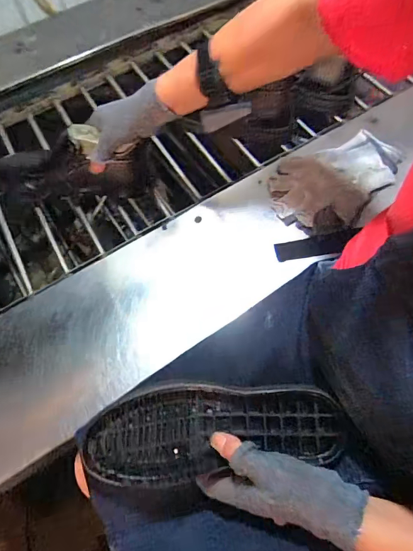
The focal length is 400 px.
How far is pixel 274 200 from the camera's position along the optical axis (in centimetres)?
64.2

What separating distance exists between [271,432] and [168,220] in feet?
1.221

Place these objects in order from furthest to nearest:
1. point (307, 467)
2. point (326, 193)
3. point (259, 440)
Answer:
point (326, 193) > point (259, 440) > point (307, 467)

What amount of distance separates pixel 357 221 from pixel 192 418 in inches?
15.00

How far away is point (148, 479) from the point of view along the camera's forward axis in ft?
1.459

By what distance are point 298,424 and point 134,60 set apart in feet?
2.748

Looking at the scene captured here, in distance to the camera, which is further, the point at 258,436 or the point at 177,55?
the point at 177,55

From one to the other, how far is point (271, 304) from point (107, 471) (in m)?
0.276

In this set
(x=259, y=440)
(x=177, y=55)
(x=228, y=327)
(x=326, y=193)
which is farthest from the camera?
(x=177, y=55)

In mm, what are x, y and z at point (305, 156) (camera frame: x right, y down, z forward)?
(167, -200, 670)

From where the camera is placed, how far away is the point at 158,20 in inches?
35.91

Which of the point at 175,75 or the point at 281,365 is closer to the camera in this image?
the point at 281,365

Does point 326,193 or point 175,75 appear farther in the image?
point 326,193

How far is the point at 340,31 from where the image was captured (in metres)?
0.372

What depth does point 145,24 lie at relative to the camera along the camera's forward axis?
0.918m

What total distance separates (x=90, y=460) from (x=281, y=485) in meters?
0.213

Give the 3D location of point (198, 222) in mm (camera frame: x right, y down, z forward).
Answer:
(-14, -87, 653)

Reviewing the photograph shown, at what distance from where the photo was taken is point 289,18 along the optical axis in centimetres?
42.9

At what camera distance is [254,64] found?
1.597 feet

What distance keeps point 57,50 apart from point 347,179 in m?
0.718

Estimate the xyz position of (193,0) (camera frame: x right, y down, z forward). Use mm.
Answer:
(-30, -635, 921)

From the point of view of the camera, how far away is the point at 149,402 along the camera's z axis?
0.473 metres

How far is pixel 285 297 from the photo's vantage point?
20.36 inches
